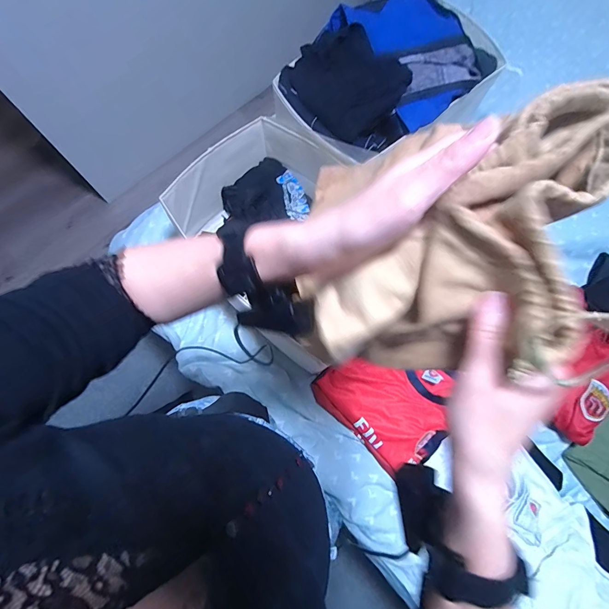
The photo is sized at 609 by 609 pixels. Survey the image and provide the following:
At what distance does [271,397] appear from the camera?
2.706ft

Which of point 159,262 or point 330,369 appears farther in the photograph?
point 330,369

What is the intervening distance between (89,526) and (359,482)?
727 millimetres

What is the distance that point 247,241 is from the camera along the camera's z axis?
0.270m

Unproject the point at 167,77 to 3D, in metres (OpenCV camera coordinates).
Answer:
(-0.561, -0.928, 1.476)

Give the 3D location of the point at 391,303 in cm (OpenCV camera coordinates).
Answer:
(6.0, 0.0, 25.1)

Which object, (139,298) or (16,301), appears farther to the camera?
(139,298)

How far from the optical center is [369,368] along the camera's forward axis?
826 millimetres

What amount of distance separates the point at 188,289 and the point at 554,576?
938 millimetres

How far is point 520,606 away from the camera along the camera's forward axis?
0.703 metres

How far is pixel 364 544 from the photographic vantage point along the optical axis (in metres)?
0.765

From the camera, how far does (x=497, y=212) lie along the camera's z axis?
0.755ft

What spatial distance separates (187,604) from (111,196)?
194.6 cm

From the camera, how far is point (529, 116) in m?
0.220

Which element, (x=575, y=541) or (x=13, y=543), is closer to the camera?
(x=13, y=543)

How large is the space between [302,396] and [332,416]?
0.082 m

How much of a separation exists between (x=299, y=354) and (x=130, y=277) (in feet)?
2.005

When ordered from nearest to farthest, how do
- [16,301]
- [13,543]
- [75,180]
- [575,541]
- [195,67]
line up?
[13,543] → [16,301] → [575,541] → [195,67] → [75,180]

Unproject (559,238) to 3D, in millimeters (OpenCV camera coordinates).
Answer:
(704, -181, 997)

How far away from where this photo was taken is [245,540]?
238mm

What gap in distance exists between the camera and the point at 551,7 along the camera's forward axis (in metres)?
1.225

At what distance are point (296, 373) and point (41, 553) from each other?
0.729 m

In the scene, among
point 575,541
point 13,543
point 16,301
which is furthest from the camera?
point 575,541
